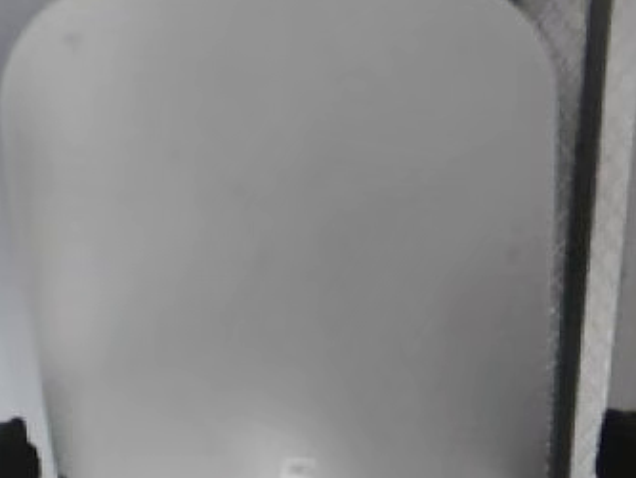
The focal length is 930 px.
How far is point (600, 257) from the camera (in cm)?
13.7
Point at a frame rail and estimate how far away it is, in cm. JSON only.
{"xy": [583, 144], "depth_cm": 13.1}
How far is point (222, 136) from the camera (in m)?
0.108
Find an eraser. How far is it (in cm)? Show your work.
Pixel: (289, 373)
Opposite edges: (42, 370), (551, 370)
Apparent size = 551 − 42 = 509 px
Physical size ≈ 6.4 cm
Depth = focal length × physical size / apparent size = 930 × 6.4 / 509 = 11.7 cm
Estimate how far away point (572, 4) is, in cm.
12.4
